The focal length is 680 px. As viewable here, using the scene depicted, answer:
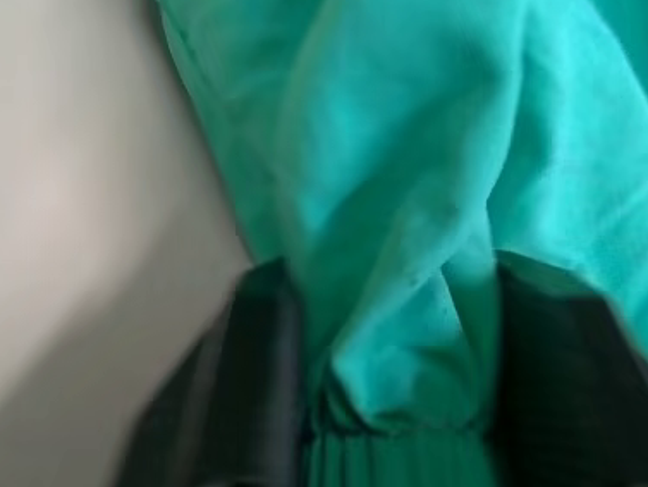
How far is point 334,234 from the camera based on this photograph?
0.08 meters

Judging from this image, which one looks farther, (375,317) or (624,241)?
(624,241)

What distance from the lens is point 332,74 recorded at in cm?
7.8

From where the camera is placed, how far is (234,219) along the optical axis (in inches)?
4.23

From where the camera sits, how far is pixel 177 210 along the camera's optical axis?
0.10 meters

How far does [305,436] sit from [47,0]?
7.3cm

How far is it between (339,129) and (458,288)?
23mm

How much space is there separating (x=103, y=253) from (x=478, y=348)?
51 mm

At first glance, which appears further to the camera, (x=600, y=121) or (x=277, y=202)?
(x=600, y=121)

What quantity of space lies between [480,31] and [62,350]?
0.06 metres

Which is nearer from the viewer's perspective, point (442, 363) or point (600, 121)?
point (442, 363)

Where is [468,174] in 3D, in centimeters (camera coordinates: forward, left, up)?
(7.7, -1.7, 0.8)

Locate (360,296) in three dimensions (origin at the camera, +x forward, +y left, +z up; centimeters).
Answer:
(7.9, -0.4, -0.6)

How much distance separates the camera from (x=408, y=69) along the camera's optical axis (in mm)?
79

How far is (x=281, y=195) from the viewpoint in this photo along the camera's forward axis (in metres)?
0.08

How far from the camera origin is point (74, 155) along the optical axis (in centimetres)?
9.5

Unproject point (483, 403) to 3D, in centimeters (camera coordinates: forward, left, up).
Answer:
(7.6, -1.8, -1.8)

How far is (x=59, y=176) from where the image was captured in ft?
0.30

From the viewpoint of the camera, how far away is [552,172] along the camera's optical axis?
0.10 metres

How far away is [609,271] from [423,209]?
0.05 m

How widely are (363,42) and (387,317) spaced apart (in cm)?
3.2
